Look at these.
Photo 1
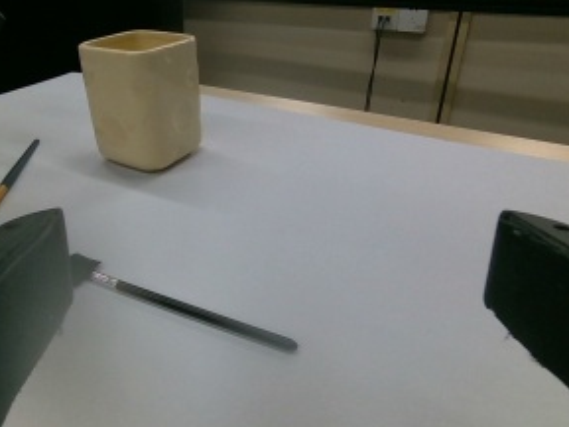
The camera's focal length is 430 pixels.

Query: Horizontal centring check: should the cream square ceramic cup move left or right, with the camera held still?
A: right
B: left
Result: A
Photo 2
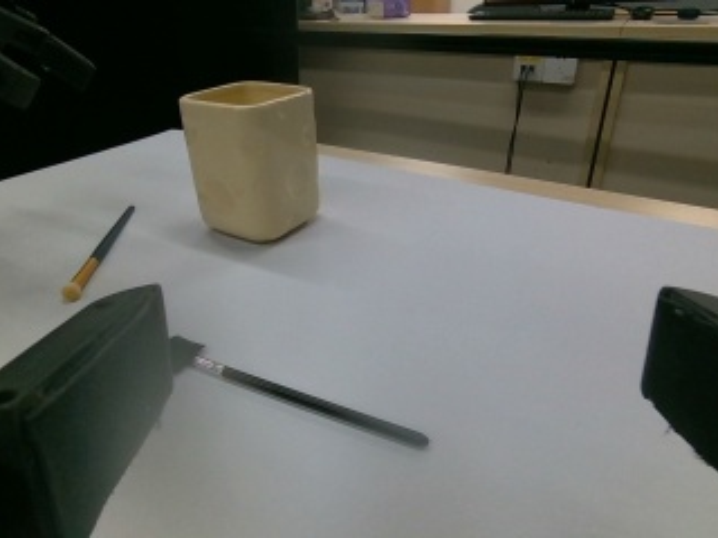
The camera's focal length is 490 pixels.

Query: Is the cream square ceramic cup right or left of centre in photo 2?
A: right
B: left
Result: B
